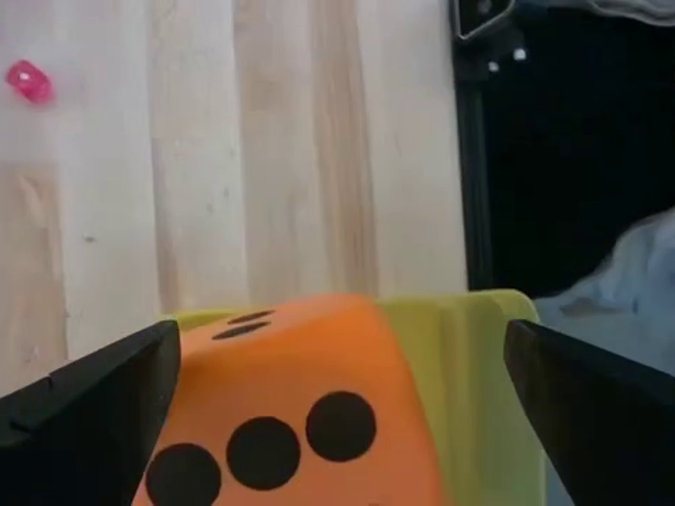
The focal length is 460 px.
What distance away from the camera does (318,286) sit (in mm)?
259

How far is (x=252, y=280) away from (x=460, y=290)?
0.134 m

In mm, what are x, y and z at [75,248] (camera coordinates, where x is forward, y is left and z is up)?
(211, 127, 2)

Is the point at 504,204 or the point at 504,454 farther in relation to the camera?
the point at 504,204

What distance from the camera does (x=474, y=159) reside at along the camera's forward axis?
0.300 m

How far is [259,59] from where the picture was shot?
0.816 feet

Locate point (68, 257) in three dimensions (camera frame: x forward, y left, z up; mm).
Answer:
(209, 130, -2)

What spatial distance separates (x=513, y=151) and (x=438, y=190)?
0.331 meters

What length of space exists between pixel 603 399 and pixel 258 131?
0.210 meters

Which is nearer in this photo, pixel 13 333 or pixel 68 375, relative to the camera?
pixel 68 375

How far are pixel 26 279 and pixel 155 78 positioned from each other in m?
0.118

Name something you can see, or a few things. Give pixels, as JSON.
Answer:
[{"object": "orange-red die", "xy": [272, 408]}]

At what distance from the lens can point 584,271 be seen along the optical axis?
59.7cm

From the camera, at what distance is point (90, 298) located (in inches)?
8.37

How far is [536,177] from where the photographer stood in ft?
1.888

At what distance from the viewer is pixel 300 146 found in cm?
25.7

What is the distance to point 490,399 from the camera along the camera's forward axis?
10.25 inches
